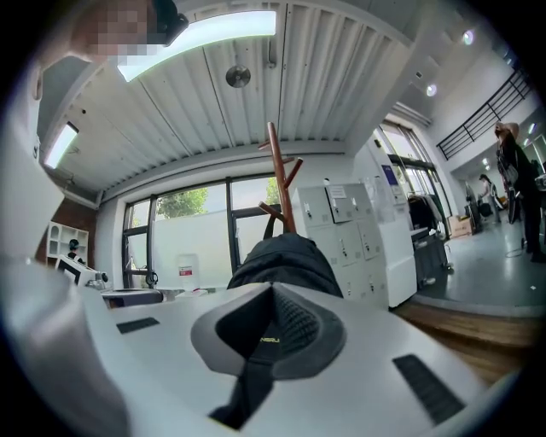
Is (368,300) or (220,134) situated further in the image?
(220,134)

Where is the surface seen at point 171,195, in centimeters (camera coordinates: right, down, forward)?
(-201.7, -46.5, 209.3)

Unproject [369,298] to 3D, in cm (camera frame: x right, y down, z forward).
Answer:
(105.3, 88.1, 110.1)

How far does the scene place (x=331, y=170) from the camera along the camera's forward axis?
6.532ft

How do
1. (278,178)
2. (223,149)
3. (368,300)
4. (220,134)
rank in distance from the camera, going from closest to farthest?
1. (278,178)
2. (368,300)
3. (220,134)
4. (223,149)

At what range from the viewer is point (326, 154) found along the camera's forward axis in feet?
6.794

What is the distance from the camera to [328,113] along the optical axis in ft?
4.861

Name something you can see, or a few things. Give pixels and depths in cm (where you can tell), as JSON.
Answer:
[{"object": "rack", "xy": [278, 171], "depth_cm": 40.3}, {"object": "black backpack strap", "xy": [255, 358]}]

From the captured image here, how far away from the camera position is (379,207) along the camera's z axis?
4.882 ft

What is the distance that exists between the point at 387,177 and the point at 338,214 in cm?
193.0

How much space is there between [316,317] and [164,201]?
3.005 metres

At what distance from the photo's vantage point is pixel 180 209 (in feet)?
6.680

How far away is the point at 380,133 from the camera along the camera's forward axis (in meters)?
2.373

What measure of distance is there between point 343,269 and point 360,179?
1642mm

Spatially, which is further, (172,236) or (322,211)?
(172,236)

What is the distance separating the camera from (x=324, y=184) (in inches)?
57.04

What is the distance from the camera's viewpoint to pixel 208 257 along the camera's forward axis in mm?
1838

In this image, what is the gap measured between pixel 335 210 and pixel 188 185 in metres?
2.466
